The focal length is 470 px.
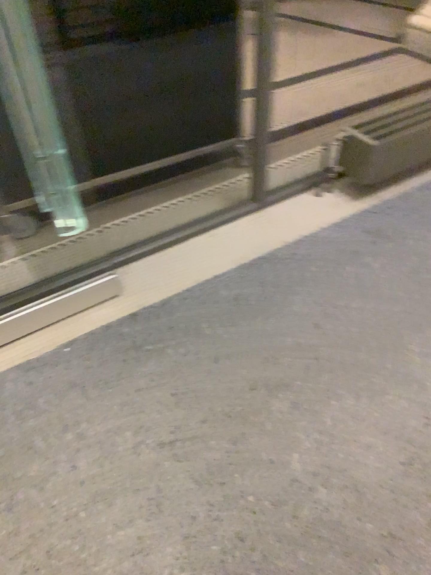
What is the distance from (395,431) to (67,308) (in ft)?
3.91

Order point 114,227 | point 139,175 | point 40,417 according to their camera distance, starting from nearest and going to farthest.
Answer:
1. point 40,417
2. point 114,227
3. point 139,175

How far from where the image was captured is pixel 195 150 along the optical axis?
2.31 metres

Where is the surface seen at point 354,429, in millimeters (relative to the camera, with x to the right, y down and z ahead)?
(422, 444, 1430)

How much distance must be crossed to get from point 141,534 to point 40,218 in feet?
5.13

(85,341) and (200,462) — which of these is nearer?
(200,462)

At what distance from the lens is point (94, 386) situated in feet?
5.13

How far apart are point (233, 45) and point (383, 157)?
32.5 inches

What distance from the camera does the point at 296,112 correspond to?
2.99 meters

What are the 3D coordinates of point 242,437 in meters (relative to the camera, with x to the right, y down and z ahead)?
(0.08, 0.47, 1.43)

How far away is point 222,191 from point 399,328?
1.12 meters

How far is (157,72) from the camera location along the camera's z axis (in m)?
1.97

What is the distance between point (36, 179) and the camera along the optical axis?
2.07 meters

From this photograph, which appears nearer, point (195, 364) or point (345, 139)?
point (195, 364)

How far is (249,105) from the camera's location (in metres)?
2.27

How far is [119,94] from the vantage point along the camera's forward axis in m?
1.97

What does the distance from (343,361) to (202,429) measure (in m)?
0.53

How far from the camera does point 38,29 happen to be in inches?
65.6

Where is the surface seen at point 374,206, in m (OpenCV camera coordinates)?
(0.75, -0.35, 2.23)

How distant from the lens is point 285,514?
126cm

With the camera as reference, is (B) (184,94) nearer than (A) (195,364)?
No

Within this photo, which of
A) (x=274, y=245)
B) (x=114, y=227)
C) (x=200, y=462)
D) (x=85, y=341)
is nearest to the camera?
(x=200, y=462)

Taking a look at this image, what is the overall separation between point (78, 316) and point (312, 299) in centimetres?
89
